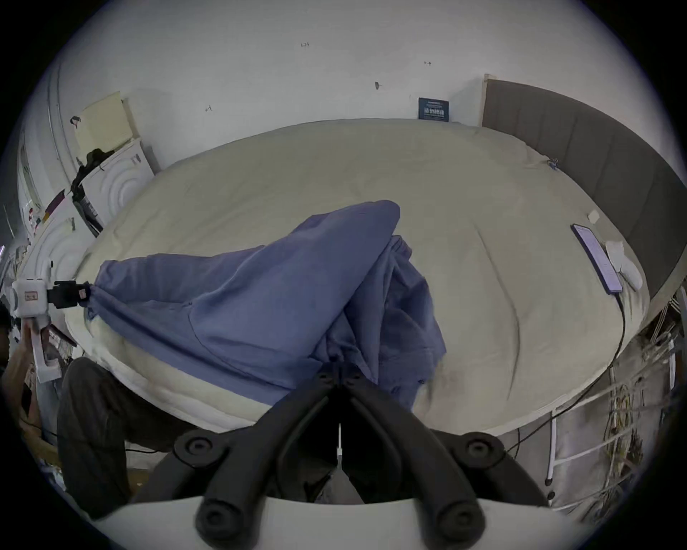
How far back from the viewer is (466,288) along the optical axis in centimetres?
18.0

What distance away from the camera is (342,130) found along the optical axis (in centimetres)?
60.1

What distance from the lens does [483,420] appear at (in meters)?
0.113

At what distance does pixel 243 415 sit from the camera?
0.134 meters

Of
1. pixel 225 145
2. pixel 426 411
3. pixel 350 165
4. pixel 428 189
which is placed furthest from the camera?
pixel 225 145

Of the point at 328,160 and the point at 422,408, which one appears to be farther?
the point at 328,160

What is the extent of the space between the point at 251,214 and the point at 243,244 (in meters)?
0.068

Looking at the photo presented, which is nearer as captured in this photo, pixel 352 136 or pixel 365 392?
pixel 365 392

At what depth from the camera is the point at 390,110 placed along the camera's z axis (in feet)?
2.730

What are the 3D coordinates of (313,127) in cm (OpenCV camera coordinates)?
(-13.4, -65.1, 73.7)

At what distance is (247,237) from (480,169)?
46.1 centimetres

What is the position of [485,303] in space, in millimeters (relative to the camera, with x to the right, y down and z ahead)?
(139, 28, 168)

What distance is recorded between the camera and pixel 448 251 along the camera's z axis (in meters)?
0.209

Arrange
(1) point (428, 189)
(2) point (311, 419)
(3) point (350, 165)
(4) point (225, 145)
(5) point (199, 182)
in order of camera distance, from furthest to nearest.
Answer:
(4) point (225, 145) → (5) point (199, 182) → (3) point (350, 165) → (1) point (428, 189) → (2) point (311, 419)

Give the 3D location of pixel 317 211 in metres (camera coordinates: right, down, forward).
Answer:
(-0.036, -0.088, 0.272)

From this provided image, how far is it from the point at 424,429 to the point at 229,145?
1235 mm

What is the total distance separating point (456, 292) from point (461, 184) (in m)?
0.229

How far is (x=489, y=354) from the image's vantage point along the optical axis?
5.55 inches

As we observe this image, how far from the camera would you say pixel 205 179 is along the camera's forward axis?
1.501 ft

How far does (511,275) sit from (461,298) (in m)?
0.083

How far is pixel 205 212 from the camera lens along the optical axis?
1.053 ft

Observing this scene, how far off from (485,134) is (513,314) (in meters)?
0.807

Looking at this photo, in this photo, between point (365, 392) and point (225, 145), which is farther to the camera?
point (225, 145)
